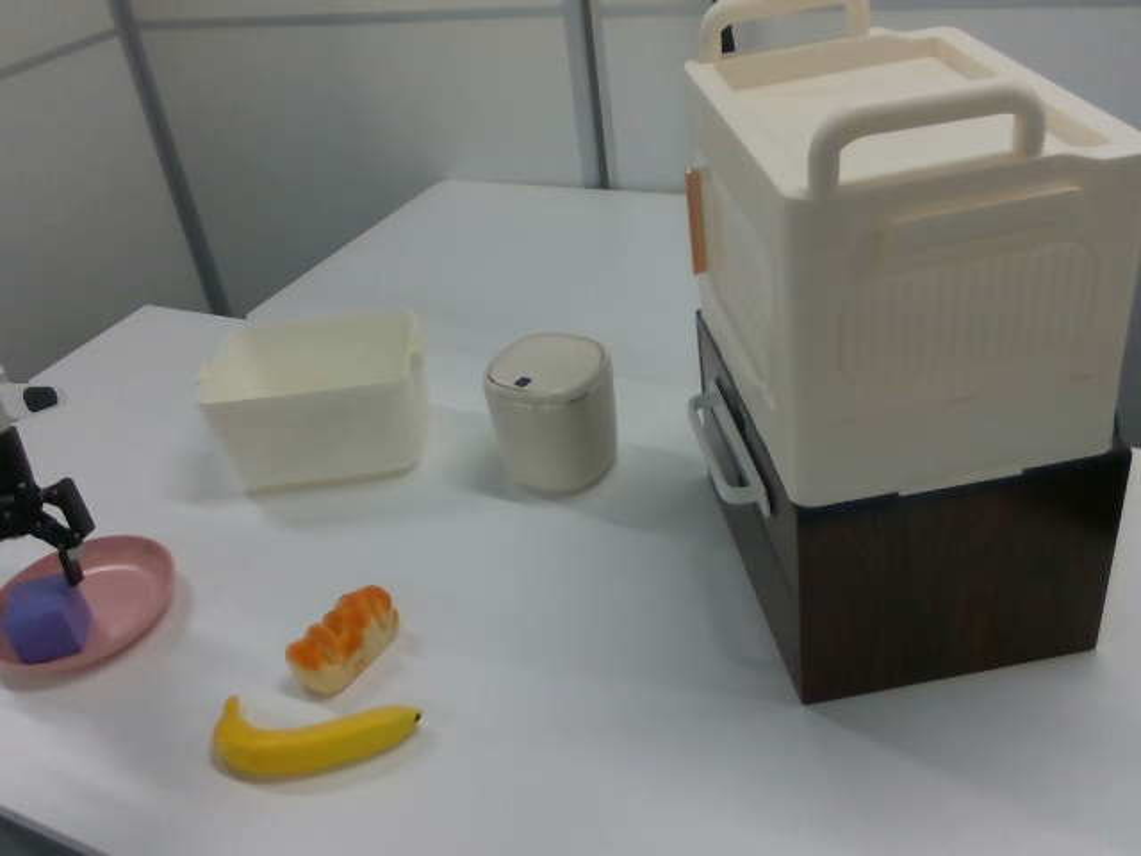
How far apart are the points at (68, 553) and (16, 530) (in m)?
0.052
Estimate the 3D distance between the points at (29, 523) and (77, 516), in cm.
4.4
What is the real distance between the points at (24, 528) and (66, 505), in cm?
4.6
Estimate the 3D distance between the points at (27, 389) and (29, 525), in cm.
13.1
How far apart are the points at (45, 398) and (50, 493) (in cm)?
9.3
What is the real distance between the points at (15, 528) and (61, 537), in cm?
4.3
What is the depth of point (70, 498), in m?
1.062
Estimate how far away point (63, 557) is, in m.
1.063
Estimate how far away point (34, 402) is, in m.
1.052
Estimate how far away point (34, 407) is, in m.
1.051
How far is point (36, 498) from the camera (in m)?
1.051
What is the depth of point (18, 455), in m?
1.046
